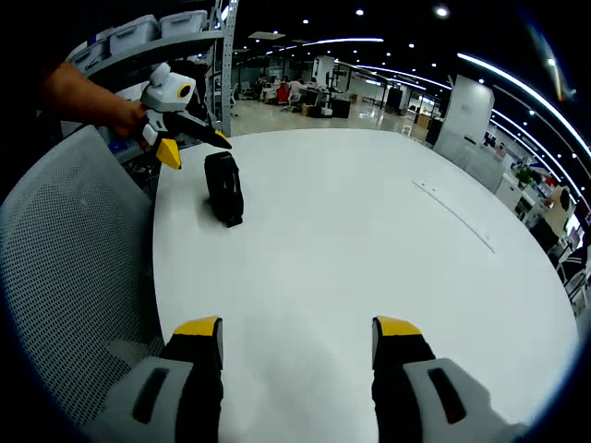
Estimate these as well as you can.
(1) From this vantage point, how far off is the spot at column 237, row 110 in millimeters? Leave out the unit.
Solution: 4186
(2) From this vantage point, how far off is the spot at column 298, row 283 in millimeters? Leave out the unit.
Solution: 211
(3) From this vantage point, how far off is the spot at column 336, row 260 in millimeters? Leave out the unit.
Solution: 239
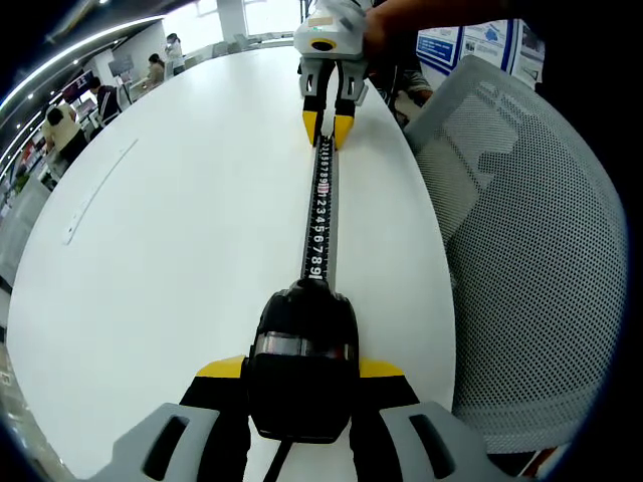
(4) From this vantage point, how far off is the spot at column 157, row 101 in millimeters? Leave out the unit.
Solution: 569
(5) From this vantage point, how far off is the spot at column 350, row 160 in millimeters? Leave out the unit.
Solution: 245
(6) From this vantage point, how far off is the spot at column 136, row 328 in millimeters? Leave out the unit.
Solution: 156
